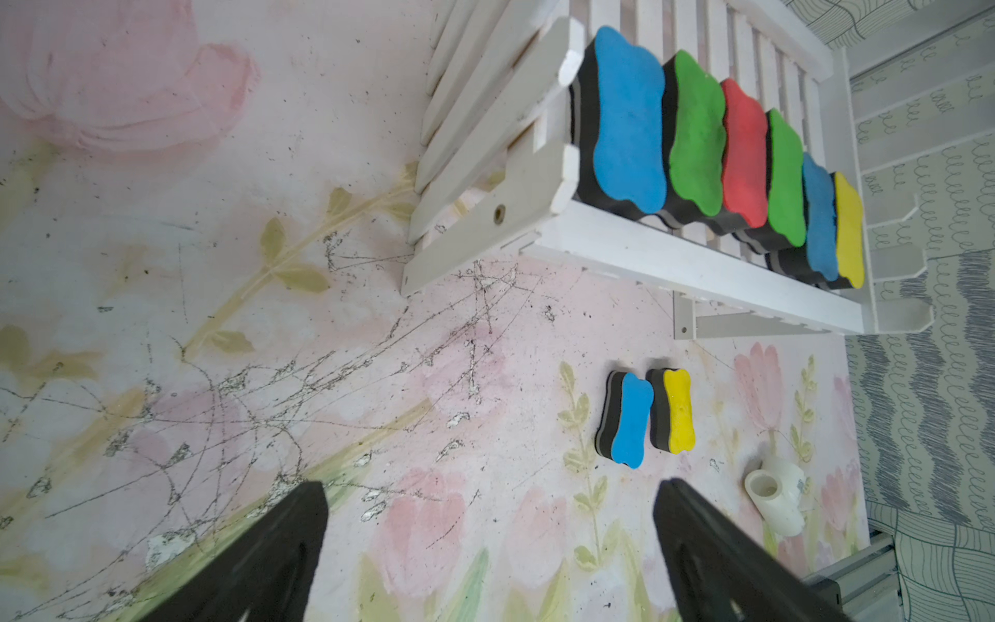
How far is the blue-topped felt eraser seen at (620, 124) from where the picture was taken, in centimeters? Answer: 13.6
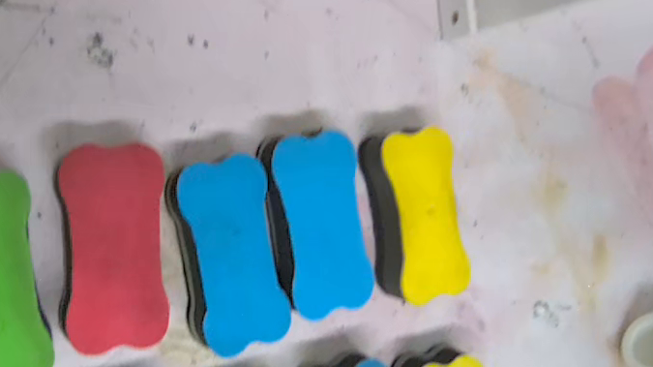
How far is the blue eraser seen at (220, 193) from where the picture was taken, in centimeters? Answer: 25.8
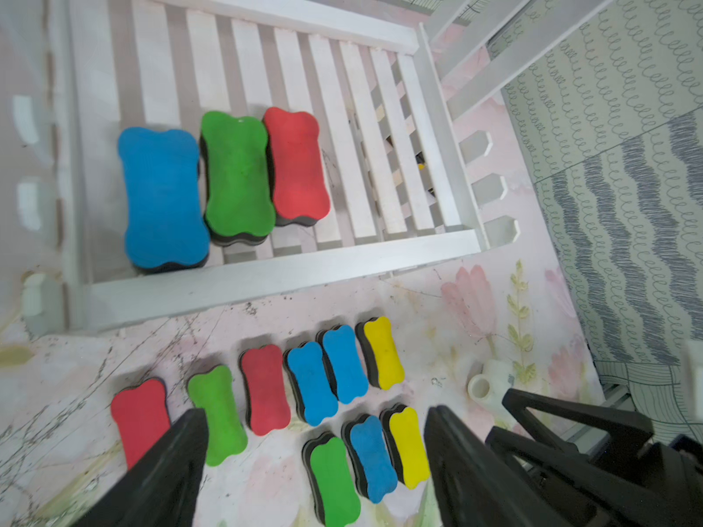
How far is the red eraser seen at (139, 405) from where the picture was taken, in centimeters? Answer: 23.3
